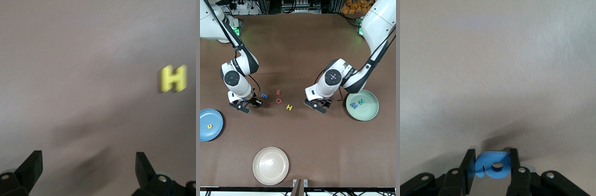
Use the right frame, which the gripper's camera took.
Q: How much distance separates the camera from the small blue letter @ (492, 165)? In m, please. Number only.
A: 0.153
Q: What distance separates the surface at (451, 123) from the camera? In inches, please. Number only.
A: 6.7
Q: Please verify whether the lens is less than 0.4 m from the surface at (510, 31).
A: yes
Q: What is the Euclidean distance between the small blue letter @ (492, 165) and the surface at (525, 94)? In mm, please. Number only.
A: 75
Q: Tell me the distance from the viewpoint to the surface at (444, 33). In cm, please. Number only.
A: 16.3
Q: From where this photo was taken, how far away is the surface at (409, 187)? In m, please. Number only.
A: 0.100
